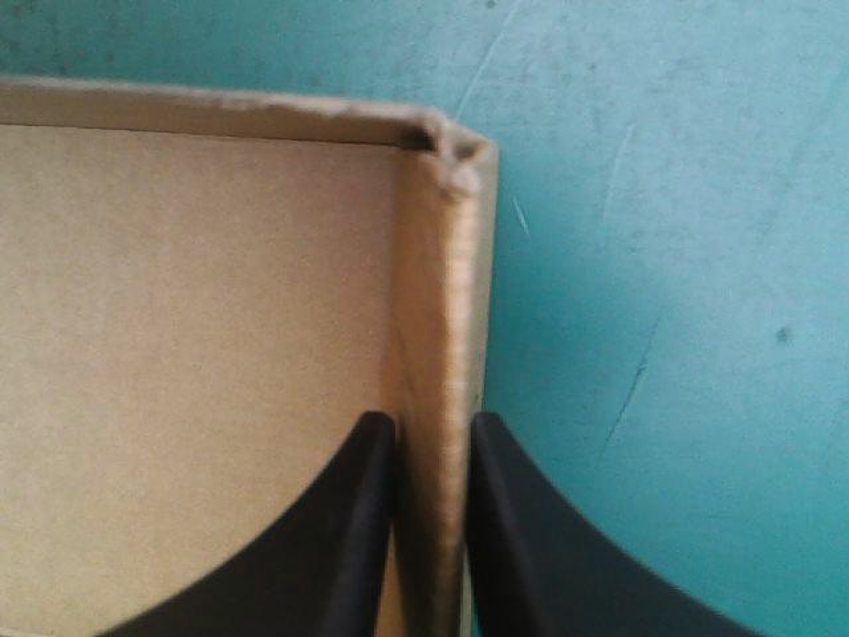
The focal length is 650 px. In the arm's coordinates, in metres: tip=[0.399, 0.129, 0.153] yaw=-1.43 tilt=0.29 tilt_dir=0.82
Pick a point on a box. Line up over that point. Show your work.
Box: pixel (240, 271)
Where the gripper would land: (468, 371)
Gap right in the picture ≈ -0.067 m
Gap up in the picture ≈ 0.026 m
Picture right, in the arm's axes = (cos(yaw), sin(yaw)) = (cos(-1.43), sin(-1.43)) = (0.140, -0.990)
Picture up, in the arm's axes = (-sin(yaw), cos(yaw)) = (0.990, 0.140)
Move = gap right × picture right + gap up × picture up = -0.067 × (0.140, -0.990) + 0.026 × (0.990, 0.140) = (0.016, 0.070) m
New position = tip + move = (0.399, 0.129) + (0.016, 0.070) = (0.415, 0.199) m
Distance to move = √(0.016² + 0.070²) = 0.072 m
Lined up to begin with (within 0.02 m)? 0.072 ≥ 0.02, so no
